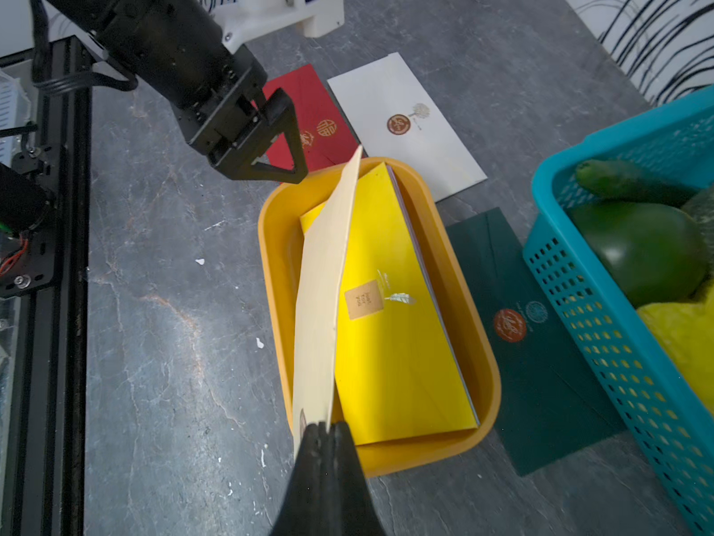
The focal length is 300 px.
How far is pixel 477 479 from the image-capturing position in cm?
27.5

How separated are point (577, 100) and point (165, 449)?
60.0cm

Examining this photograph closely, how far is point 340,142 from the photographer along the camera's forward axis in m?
0.384

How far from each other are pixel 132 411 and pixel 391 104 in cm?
45.0

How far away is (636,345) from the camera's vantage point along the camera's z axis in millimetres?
208

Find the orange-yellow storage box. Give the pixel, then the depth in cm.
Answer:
(281,297), 26.9 cm

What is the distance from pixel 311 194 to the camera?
12.27 inches

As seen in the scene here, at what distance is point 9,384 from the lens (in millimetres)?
282

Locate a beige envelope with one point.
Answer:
[323,287]

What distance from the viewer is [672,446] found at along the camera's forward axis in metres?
0.240

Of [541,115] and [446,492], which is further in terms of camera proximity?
[541,115]

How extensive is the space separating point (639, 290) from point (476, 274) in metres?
0.121

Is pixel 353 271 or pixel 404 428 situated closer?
pixel 404 428

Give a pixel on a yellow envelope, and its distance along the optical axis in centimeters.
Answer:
(392, 362), 26.3 centimeters

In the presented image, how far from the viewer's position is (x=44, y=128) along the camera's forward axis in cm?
39.0

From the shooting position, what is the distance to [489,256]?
0.339 m

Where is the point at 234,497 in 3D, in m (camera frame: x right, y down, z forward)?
(-0.112, 0.195, 0.263)

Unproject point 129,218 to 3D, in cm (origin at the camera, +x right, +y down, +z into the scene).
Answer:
(-28.8, -5.9, 34.9)

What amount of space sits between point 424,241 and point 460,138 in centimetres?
16.8
